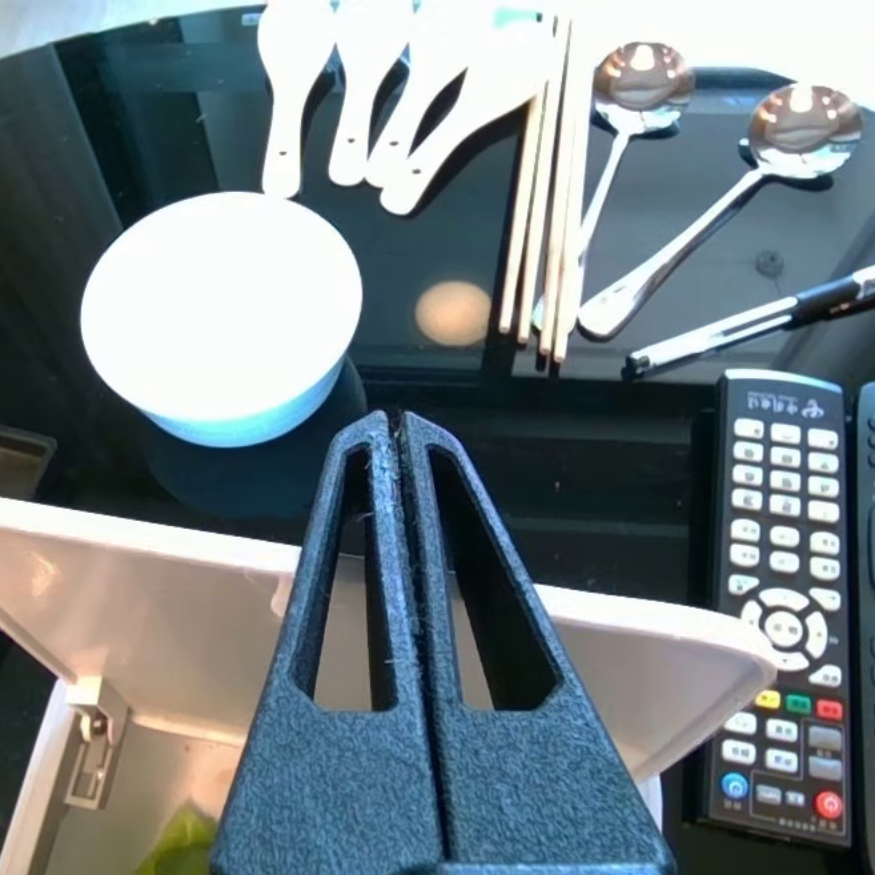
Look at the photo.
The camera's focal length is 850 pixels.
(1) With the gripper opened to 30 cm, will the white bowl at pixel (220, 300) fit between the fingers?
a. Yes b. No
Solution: a
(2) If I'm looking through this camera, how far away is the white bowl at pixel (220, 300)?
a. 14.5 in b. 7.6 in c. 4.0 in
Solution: a
